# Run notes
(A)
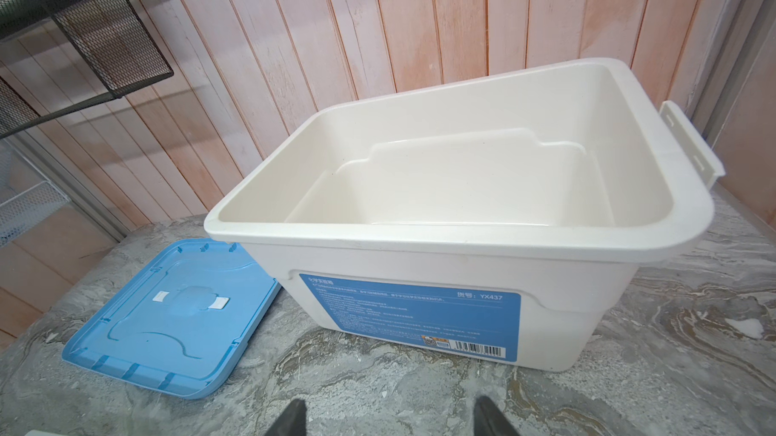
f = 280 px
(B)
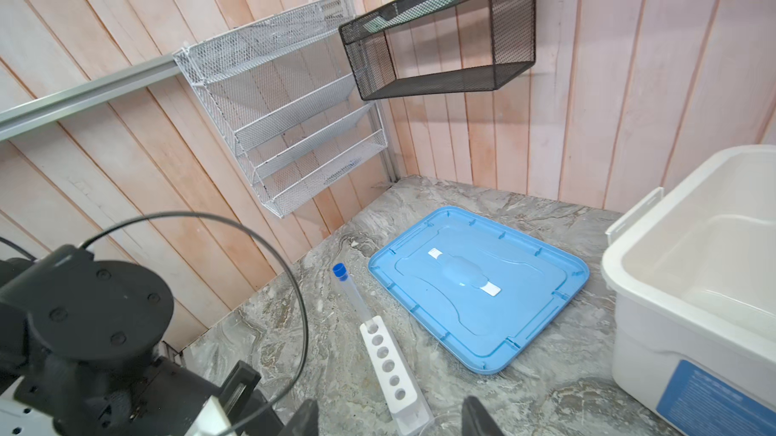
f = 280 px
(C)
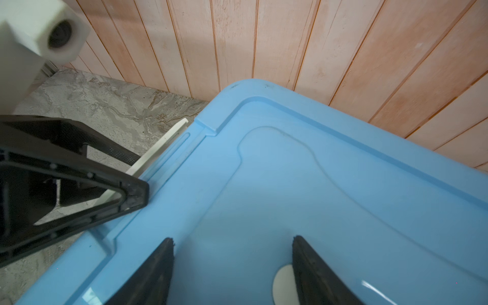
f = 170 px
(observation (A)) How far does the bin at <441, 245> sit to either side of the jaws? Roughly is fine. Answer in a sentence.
The side offset from the fingertips to the bin at <441, 245> works out to 30 mm to the right.
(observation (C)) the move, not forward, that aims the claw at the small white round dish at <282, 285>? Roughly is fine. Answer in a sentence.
Depth aside, aligning with the small white round dish at <282, 285> needs a move of 27 mm to the right and 11 mm down.
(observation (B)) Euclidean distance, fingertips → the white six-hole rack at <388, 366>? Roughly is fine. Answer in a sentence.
The gap between the jaw tips and the white six-hole rack at <388, 366> is about 304 mm.
